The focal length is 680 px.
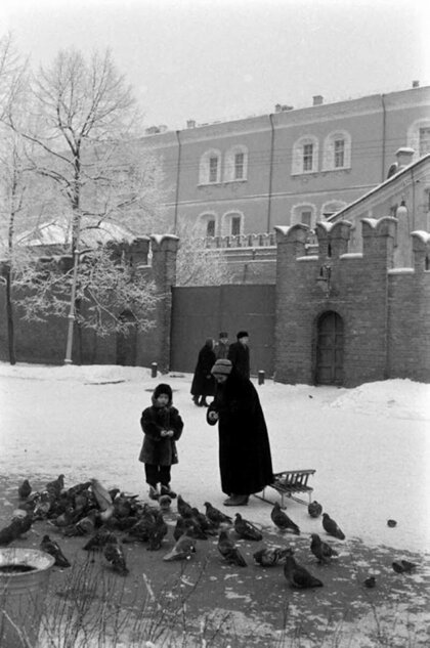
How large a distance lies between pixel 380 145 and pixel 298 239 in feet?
66.6

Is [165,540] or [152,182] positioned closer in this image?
[165,540]

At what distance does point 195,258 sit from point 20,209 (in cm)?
1108

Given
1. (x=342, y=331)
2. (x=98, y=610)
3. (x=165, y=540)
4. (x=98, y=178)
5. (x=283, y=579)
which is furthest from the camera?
(x=98, y=178)

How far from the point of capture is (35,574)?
3.33 metres

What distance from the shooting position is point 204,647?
357 cm

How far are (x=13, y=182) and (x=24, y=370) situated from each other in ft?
24.4

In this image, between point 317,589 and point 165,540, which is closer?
point 317,589

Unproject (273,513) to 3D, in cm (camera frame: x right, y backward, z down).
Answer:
(55, -627, 175)

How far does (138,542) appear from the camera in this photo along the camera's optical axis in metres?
5.79

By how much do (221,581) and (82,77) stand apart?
23213mm

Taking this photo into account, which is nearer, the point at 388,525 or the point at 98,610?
the point at 98,610

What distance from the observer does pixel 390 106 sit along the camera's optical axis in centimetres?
3719

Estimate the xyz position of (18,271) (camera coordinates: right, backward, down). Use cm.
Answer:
(-729, -2516, -194)

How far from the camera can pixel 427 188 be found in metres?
24.8

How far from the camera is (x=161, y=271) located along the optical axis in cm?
2261

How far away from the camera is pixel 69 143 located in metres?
24.8

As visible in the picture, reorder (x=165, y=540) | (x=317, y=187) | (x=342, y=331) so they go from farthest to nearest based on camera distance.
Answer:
(x=317, y=187) > (x=342, y=331) > (x=165, y=540)

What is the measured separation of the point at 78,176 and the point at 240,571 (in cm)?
2141

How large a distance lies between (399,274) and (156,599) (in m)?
14.8

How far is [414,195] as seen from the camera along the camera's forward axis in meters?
25.1

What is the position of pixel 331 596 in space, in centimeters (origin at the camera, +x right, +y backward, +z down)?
(81, -470, 189)

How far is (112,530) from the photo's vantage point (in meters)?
5.95
